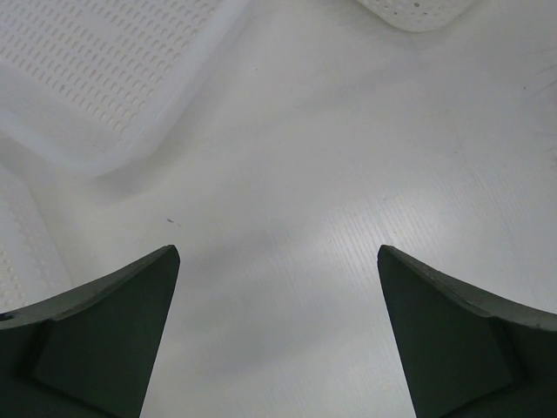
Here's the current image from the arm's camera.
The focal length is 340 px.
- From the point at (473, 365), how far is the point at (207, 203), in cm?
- About 29.6 cm apart.
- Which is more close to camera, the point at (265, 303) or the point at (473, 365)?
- The nearer one is the point at (473, 365).
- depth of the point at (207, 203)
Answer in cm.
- It's about 34.6 cm away.
